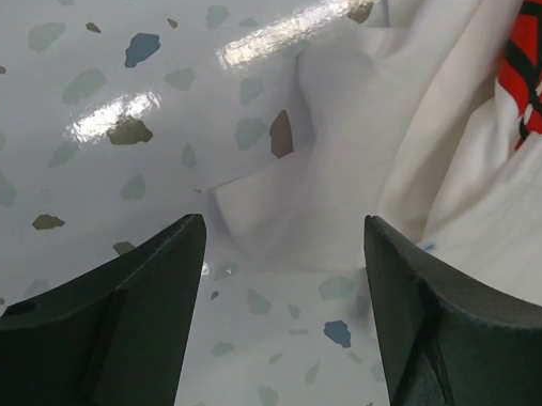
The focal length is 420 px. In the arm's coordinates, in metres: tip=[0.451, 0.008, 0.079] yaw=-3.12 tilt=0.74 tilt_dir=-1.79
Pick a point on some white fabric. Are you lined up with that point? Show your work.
White fabric: pixel (367, 80)
Where the gripper would land if lowered vertically: (260, 185)
Gap right in the image ≈ 0.037 m
Gap up in the image ≈ 0.051 m
Image right, in the arm's axes = (cos(yaw), sin(yaw)) = (cos(-3.12), sin(-3.12)) = (-1.000, -0.022)
Image up, in the arm's axes = (-sin(yaw), cos(yaw)) = (0.022, -1.000)
Move = gap right × image right + gap up × image up = 0.037 × (-1.000, -0.022) + 0.051 × (0.022, -1.000) = (-0.036, -0.052) m
Target = tip + move = (0.451, 0.008) + (-0.036, -0.052) = (0.415, -0.044) m
Length of the move = √((-0.036)² + (-0.052)²) = 0.063 m
Lined up (within 0.02 m)? 0.063 ≥ 0.02, so no
